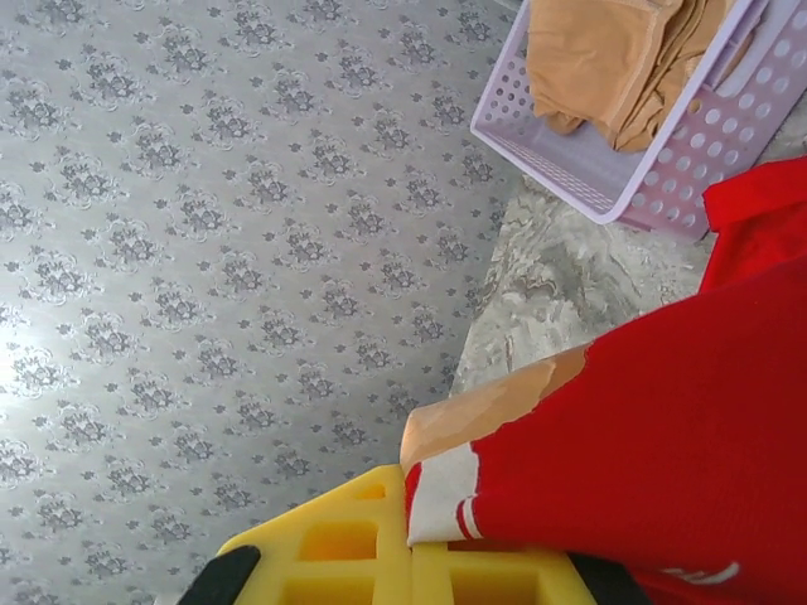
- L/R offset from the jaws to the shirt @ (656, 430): 3.2 centimeters right.
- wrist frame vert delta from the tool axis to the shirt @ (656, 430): 2.9 centimeters up.
